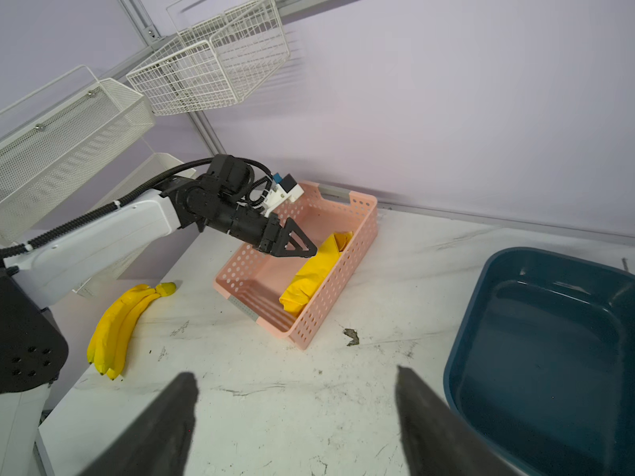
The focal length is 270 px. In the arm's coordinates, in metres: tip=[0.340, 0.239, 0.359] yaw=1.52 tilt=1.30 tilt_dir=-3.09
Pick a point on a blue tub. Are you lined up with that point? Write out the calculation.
Blue tub: pixel (558, 350)
Where the gripper would land if lowered vertically: below the picture
Offset right in the picture: about 0.233 m
Offset up in the picture: about 0.109 m
Picture right, in the arm's axes = (cos(yaw), sin(yaw)) = (cos(1.52), sin(1.52)) = (0.051, 0.999)
Picture up, in the arm's axes = (-sin(yaw), cos(yaw)) = (-0.999, 0.051)
Move = offset right * picture right + offset up * picture up = 0.233 * (0.051, 0.999) + 0.109 * (-0.999, 0.051) = (-0.097, 0.238) m
Goal = tip + move = (0.340, 0.239) + (-0.097, 0.238) = (0.243, 0.477) m
Distance to move = sqrt((-0.097)^2 + 0.238^2) = 0.257 m
Lined up (within 0.02 m)? 0.257 >= 0.02, so no
